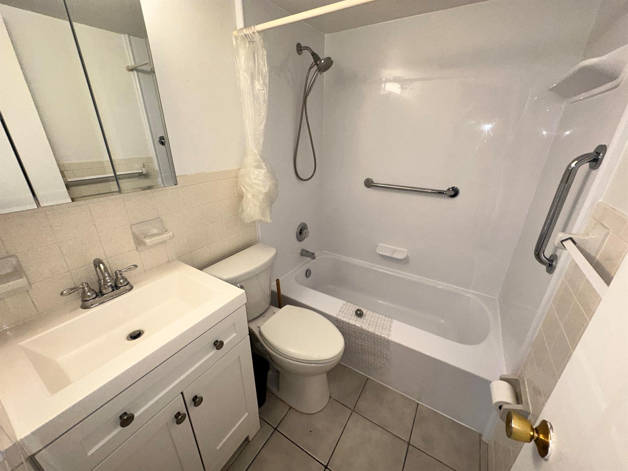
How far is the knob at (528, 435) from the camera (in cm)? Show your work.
Edges: (505, 428), (551, 441)
True span ≈ 9.1 cm
Apparent span = sqrt((551 - 505)^2 + (441 - 428)^2) = 48 px
Focal length ≈ 250 px
Depth = focal length * true span / apparent span = 250 * 9.1 / 48 = 47.4 cm
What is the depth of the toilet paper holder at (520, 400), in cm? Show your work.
Edges: (504, 374), (504, 421)
True span ≈ 18.1 cm
Apparent span = 421 - 374 = 47 px
Depth = focal length * true span / apparent span = 250 * 18.1 / 47 = 96.3 cm
